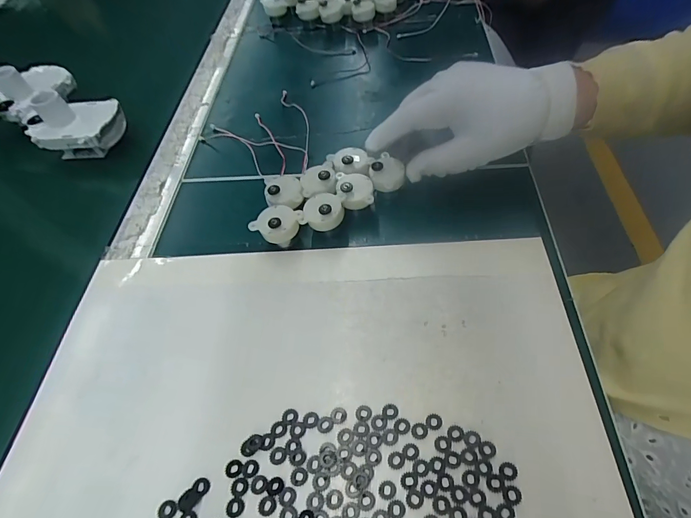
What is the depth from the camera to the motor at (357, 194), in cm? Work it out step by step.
Edge pixels: (335, 191), (374, 192)
Real span parallel to the image plane: about 3.4 cm
Span in the image = sqrt((374 - 335)^2 + (192 - 191)^2) = 39 px
Focal length: about 360 px
Depth = focal length * real span / span in the image = 360 * 3.4 / 39 = 31.4 cm
